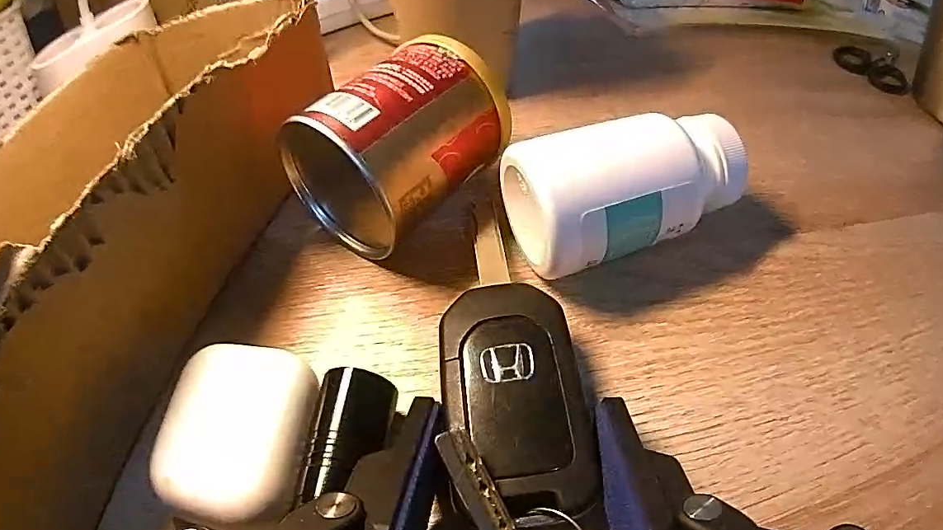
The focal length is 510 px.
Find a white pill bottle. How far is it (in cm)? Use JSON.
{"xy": [620, 192], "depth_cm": 13.6}
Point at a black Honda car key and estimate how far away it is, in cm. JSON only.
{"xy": [512, 398], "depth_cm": 11.6}
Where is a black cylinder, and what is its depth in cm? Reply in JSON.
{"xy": [347, 431], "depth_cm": 10.9}
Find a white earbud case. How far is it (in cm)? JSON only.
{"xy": [232, 431], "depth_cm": 10.5}
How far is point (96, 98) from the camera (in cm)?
17.3
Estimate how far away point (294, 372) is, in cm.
11.8
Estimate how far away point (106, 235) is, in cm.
9.8
